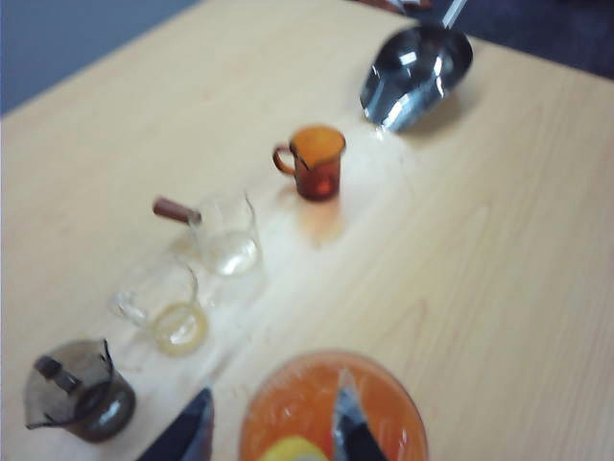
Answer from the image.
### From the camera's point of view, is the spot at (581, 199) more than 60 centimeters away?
no

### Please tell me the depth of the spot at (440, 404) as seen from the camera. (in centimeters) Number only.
34.7

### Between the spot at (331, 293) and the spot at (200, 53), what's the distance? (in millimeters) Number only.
461

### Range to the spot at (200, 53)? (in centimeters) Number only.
66.8

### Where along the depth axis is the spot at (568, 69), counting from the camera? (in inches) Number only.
24.8

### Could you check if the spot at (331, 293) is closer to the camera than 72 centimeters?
yes

